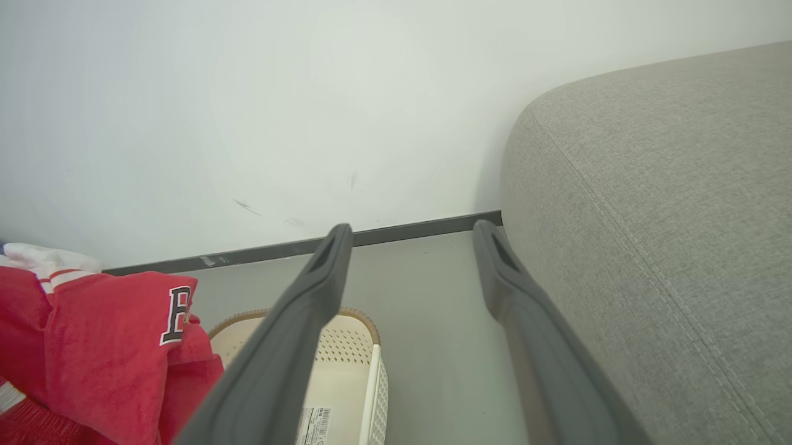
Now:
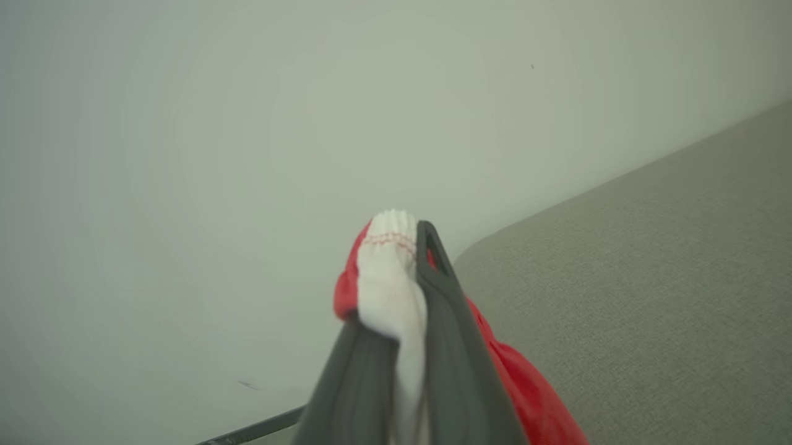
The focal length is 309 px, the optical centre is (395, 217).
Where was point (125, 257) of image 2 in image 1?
[91, 27]
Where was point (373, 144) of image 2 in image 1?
out of view
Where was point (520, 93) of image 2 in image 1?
out of view
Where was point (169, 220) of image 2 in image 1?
out of view
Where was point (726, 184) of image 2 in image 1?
out of view
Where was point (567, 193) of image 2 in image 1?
[699, 50]
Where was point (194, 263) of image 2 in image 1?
[184, 52]
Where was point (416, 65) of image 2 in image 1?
out of view
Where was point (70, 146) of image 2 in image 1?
out of view
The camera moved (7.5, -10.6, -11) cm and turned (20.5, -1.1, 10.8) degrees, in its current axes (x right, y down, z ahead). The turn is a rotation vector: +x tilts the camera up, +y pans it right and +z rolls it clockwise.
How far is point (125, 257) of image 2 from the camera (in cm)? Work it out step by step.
Match in image 1: (91, 27)
Lens distortion: too large to triangulate
Estimated depth ≈ 61.1 cm
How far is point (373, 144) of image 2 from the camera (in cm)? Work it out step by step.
Match in image 1: out of view, so can't triangulate
Estimated depth ≈ 54.8 cm
